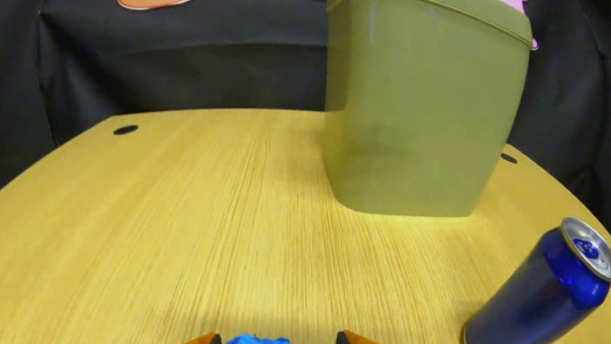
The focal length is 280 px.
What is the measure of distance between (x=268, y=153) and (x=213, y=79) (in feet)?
1.17

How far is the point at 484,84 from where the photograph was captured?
0.20 m

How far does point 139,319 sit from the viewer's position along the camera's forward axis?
13.5cm

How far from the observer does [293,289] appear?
0.18 metres

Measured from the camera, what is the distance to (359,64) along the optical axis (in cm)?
21.1

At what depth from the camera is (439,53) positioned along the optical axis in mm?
191

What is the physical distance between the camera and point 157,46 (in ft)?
1.79

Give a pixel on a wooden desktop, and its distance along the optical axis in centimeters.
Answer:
(92, 238), 19.9 centimeters

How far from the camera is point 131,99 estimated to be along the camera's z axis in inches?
23.51

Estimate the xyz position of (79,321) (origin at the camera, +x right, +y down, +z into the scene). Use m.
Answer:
(-0.159, 0.109, 0.119)

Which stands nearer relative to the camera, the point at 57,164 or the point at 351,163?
the point at 351,163

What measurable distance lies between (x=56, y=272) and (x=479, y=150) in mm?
413

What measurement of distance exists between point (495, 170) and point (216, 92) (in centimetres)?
63.3

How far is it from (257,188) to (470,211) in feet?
0.81

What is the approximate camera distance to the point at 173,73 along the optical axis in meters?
0.59

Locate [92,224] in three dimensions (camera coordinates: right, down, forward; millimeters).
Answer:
(-214, 48, 218)

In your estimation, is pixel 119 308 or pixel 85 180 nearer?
pixel 119 308

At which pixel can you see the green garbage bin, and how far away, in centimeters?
(424, 108), 21.8 centimeters

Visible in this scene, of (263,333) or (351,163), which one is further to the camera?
(351,163)
